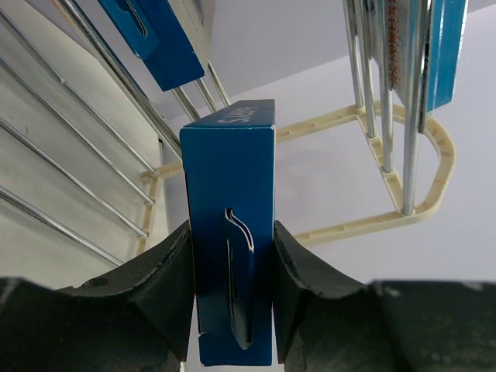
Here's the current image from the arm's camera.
how far is the blue box at (x=228, y=146) off the gripper centerline, left or right (metres)? -> left 0.001 m
